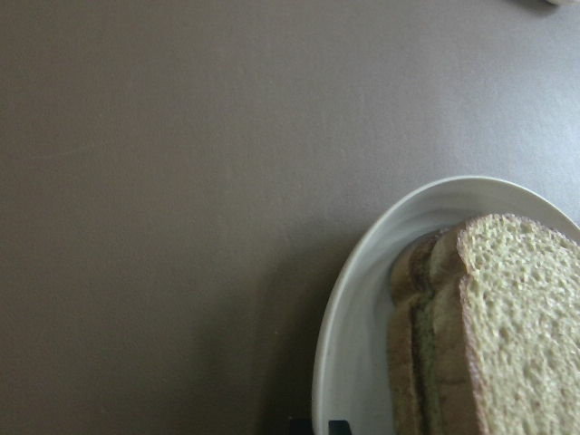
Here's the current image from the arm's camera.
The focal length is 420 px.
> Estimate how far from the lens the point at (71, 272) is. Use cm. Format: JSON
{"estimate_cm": 14.6}
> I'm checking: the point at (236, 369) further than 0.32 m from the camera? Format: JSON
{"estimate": false}
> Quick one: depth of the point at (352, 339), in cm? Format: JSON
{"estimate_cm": 17.8}
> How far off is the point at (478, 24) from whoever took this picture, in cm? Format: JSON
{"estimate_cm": 27.7}
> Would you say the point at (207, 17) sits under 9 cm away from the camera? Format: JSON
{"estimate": false}
